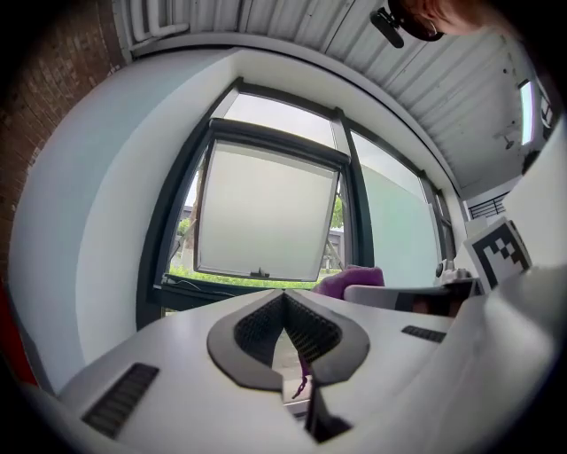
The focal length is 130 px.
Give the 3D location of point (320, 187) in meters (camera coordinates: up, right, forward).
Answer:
(0.237, 0.237, 0.802)

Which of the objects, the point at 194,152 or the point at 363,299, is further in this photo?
the point at 194,152

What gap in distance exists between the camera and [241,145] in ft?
2.150

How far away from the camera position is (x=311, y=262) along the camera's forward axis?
0.836 meters

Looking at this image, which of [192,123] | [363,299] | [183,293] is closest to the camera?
[363,299]

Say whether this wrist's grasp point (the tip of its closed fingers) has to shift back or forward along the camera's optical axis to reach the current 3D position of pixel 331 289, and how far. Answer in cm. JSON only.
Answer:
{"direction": "forward", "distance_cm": 2.8}

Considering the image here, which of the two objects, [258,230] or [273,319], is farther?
[258,230]

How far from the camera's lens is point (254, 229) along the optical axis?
0.750 meters

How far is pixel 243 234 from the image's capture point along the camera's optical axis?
2.430 ft

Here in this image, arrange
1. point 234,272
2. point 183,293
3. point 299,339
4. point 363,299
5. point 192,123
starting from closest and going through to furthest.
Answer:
point 299,339
point 363,299
point 183,293
point 192,123
point 234,272

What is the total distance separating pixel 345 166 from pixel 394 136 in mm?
1088

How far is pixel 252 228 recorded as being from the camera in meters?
0.747

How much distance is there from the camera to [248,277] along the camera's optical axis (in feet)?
2.469

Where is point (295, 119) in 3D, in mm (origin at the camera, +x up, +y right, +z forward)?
(831, 102, 882)

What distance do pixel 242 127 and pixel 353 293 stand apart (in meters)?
0.779

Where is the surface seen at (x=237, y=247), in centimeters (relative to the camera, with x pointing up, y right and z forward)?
(-12.9, -25.6, 74.0)

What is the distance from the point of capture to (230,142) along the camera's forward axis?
63.0 centimetres

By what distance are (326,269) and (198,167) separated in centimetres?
93.4

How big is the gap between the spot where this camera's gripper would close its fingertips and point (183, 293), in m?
0.440

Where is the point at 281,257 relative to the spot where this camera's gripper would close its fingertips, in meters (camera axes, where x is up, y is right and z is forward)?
(-0.142, -0.015, 0.684)

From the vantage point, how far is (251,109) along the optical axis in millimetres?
799

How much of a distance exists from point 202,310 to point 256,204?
0.702 m

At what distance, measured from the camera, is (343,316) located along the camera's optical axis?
0.062m

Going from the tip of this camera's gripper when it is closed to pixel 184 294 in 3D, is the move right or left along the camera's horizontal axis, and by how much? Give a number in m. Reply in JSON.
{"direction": "left", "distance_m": 0.335}

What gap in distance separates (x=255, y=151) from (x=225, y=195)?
304 millimetres

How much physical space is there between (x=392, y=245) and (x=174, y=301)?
1.279 metres

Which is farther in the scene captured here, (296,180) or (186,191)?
(296,180)
